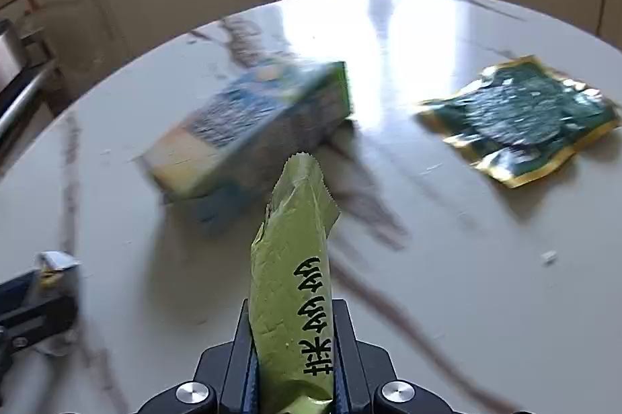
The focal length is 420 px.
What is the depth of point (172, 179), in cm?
18.1
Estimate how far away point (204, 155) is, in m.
0.18
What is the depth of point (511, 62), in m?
0.23
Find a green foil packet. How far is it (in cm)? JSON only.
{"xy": [523, 117], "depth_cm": 19.4}
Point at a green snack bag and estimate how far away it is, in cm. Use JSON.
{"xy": [288, 257], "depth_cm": 10.2}
